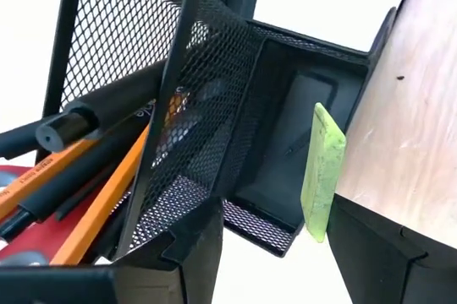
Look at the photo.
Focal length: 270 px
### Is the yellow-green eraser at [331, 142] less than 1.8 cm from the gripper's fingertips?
nope

